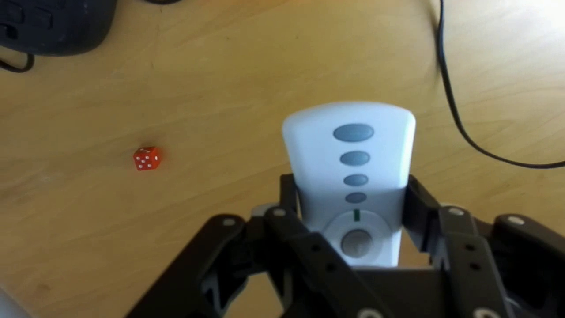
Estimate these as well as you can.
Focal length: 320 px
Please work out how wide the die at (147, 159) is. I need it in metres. 0.021 m
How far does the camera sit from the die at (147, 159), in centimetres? 26.8 cm
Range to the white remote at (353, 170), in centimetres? 14.3 cm
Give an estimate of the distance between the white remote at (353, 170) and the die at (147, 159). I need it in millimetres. 191 mm
